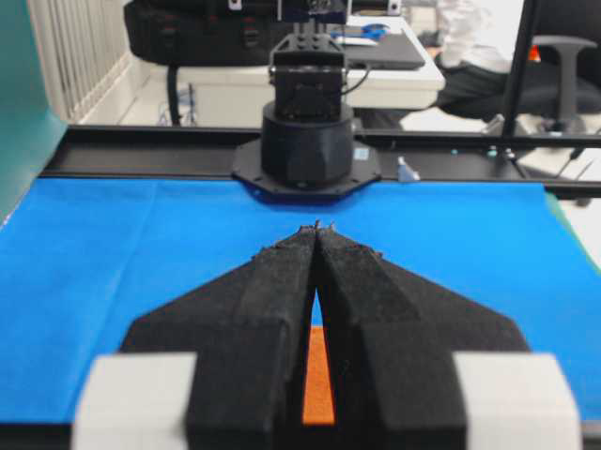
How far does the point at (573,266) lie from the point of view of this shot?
65.8 centimeters

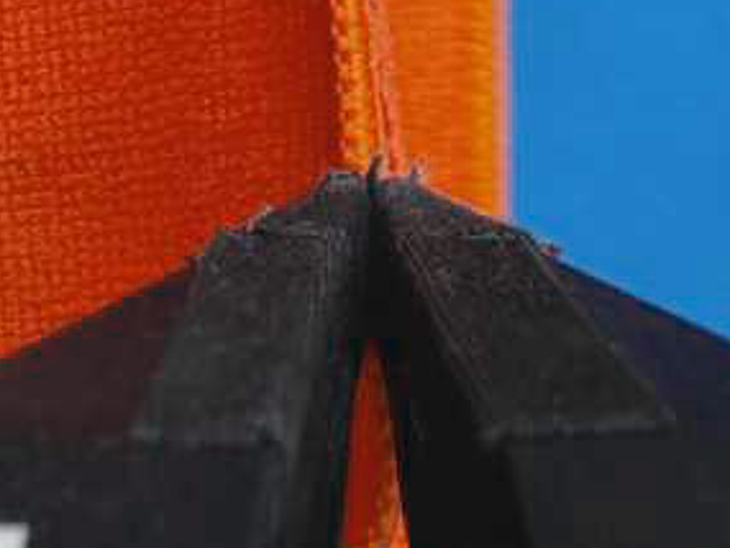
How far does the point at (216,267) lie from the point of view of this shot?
11.1 centimeters

